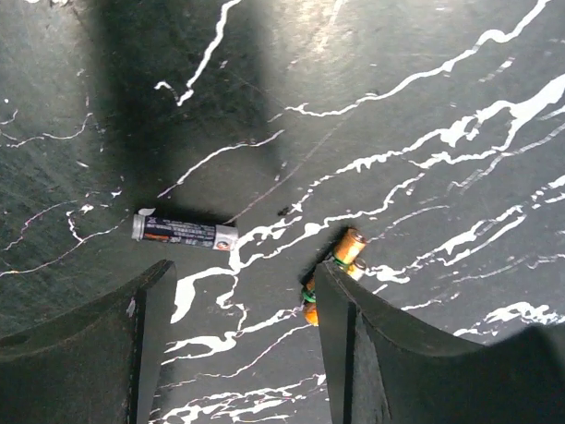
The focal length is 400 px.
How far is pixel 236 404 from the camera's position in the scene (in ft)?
0.885

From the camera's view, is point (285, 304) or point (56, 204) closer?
point (56, 204)

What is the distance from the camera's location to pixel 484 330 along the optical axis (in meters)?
0.267

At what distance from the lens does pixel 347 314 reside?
92mm

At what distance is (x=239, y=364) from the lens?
0.785 ft

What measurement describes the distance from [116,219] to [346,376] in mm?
108

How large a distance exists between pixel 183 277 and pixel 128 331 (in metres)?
0.091

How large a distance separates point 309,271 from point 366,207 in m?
0.044

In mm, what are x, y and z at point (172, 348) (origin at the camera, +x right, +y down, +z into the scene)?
(-61, 75, 216)

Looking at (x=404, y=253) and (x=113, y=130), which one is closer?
(x=113, y=130)

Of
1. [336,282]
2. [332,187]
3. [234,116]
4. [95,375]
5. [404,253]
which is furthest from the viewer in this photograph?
[404,253]

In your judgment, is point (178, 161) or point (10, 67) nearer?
point (10, 67)

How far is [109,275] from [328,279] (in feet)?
0.349

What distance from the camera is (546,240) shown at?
21.8 centimetres

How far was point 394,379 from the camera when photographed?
0.062 meters

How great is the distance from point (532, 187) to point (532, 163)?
15 mm

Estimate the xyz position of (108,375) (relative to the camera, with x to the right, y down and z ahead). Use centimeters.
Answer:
(-3.6, 3.4, 8.0)

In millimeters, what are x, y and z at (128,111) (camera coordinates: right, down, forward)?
(-51, -33, 130)

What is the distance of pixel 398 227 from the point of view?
0.623 ft

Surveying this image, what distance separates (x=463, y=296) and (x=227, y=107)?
0.180m

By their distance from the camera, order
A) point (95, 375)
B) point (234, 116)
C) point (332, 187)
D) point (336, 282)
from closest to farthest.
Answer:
1. point (95, 375)
2. point (336, 282)
3. point (234, 116)
4. point (332, 187)

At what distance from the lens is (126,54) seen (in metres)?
0.120

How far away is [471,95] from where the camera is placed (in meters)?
0.153
